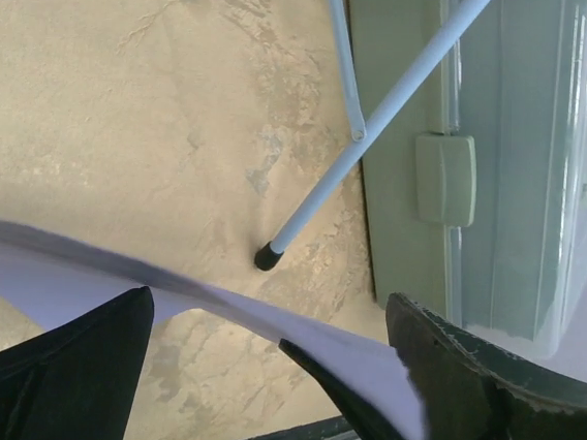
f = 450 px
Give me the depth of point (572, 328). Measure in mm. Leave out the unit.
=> 583
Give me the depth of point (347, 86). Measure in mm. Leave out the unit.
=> 315
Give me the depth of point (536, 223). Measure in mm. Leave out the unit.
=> 414
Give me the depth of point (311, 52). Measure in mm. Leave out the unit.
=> 425
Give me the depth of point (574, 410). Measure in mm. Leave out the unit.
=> 53
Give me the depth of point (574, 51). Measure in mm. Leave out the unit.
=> 347
